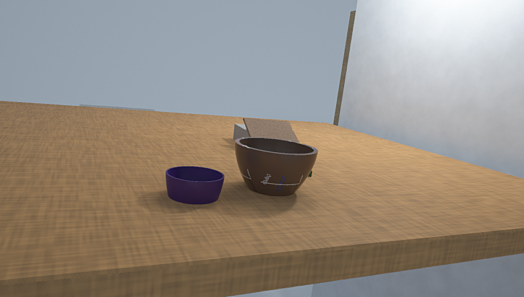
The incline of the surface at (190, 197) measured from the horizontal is 78°.
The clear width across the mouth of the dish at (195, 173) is 5.4cm.
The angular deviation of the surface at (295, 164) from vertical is 11°.
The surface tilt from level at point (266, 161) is 79°.
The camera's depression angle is 11°.
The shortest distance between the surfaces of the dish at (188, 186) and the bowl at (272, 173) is 2.6cm.
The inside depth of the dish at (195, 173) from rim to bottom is 2.0cm.
